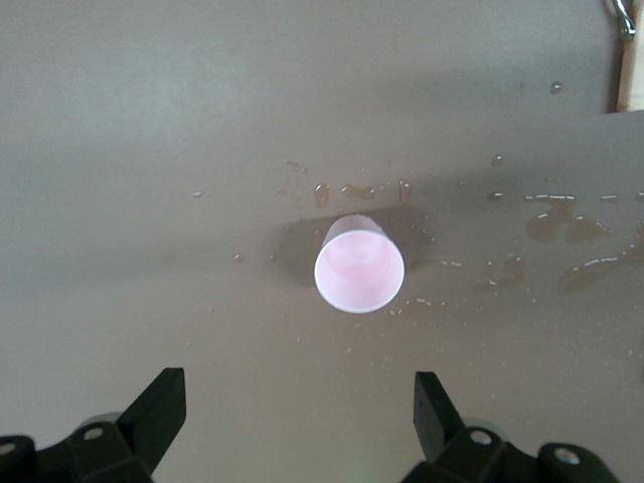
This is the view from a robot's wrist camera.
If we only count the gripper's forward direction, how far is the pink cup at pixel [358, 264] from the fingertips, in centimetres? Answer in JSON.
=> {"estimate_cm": 24.8}
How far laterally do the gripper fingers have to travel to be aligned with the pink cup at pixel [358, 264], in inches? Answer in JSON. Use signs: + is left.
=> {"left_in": -1.8}
